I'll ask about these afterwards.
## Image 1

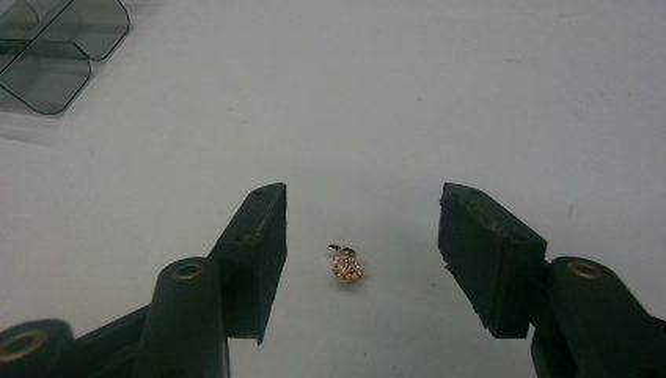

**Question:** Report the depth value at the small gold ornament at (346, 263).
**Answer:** 15.6 cm

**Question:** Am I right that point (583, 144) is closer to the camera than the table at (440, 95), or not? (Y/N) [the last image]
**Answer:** Y

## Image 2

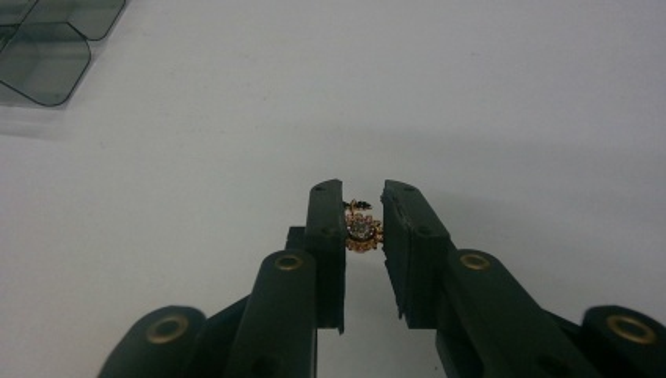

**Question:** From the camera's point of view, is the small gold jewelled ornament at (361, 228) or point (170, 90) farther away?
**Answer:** point (170, 90)

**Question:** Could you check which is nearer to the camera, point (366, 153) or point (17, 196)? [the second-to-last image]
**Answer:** point (366, 153)

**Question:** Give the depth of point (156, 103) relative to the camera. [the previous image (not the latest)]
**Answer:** 25.2 cm

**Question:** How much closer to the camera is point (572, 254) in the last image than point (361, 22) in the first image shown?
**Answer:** 13.0 cm

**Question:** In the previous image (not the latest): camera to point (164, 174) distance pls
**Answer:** 21.5 cm

